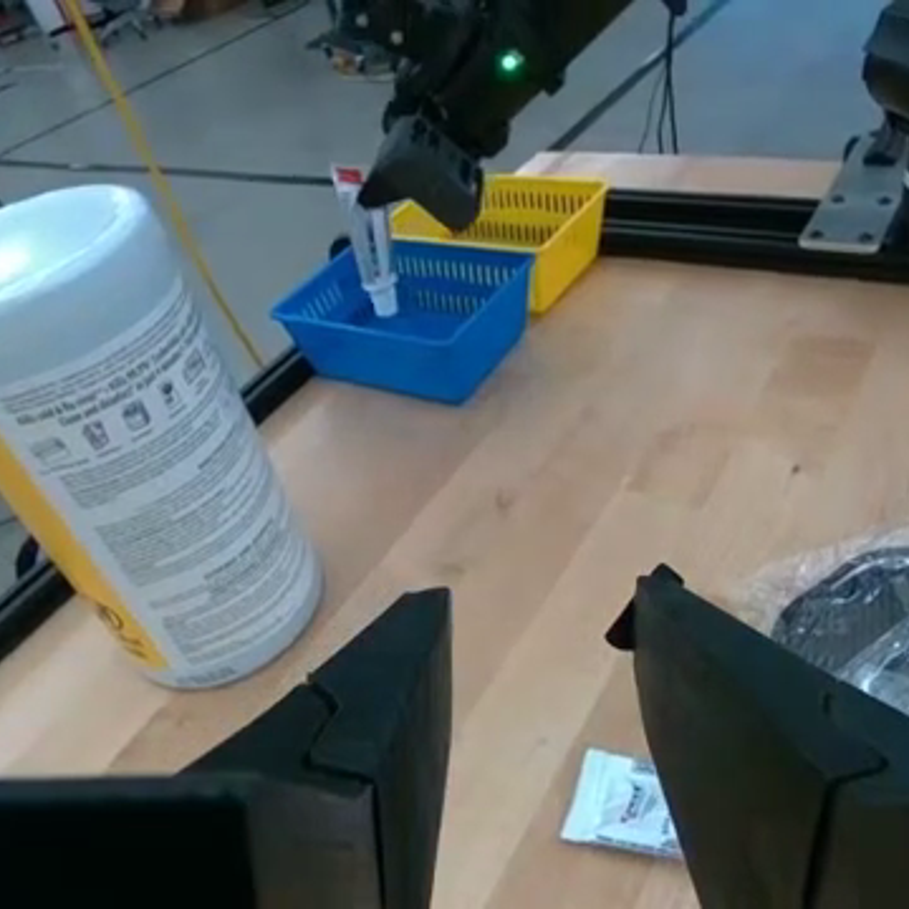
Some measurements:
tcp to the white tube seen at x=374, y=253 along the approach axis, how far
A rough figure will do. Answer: 17 in
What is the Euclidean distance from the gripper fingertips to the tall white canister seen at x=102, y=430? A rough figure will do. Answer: 10 in
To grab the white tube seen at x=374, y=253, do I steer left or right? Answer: left
